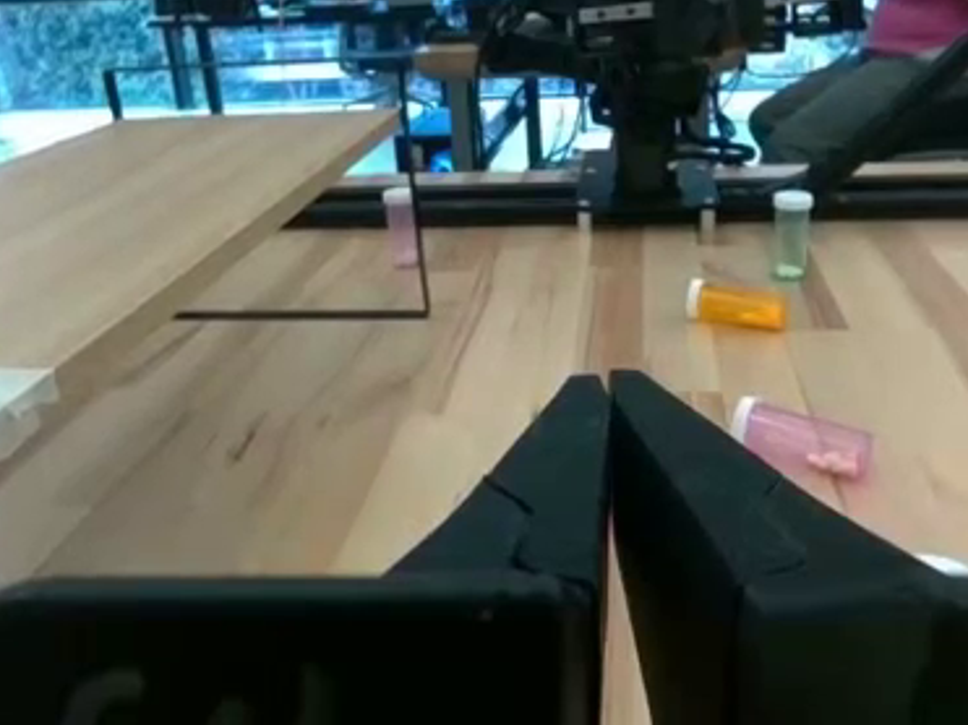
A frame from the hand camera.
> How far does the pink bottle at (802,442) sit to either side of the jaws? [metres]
0.124m to the right
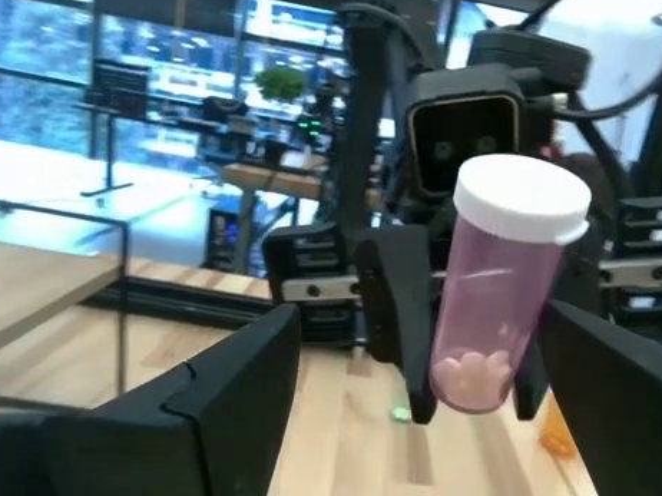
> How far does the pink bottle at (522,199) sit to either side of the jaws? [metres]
0.018m to the right
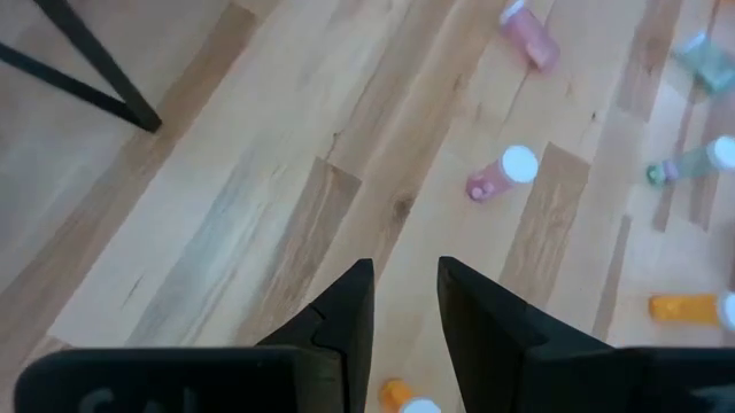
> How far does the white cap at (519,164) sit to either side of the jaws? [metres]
0.088m to the right
